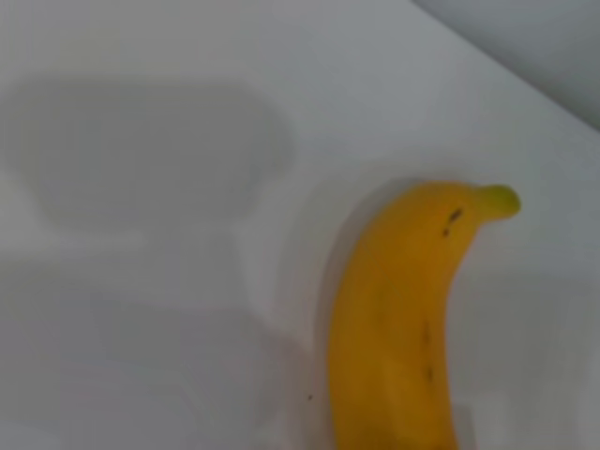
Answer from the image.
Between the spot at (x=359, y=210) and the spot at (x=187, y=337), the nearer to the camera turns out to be the spot at (x=187, y=337).
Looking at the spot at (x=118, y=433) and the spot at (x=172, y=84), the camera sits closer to the spot at (x=118, y=433).
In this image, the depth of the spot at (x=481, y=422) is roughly 0.228 m.
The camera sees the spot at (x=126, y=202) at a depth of 0.175 m.
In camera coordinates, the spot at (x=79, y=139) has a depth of 0.174 m.
